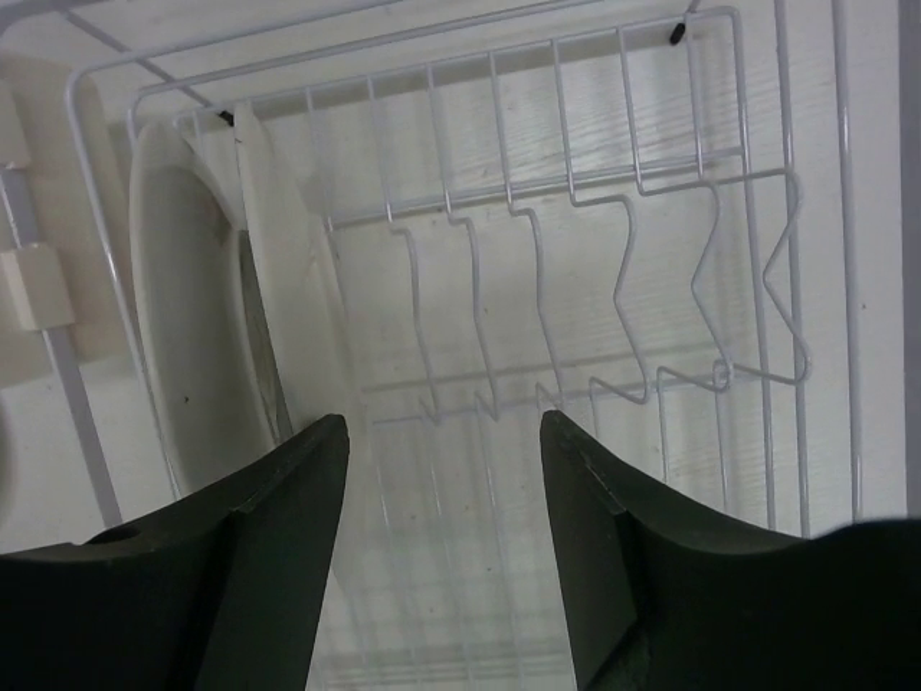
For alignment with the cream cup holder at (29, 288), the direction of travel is left.
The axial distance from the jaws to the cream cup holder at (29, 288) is 6.4 centimeters.
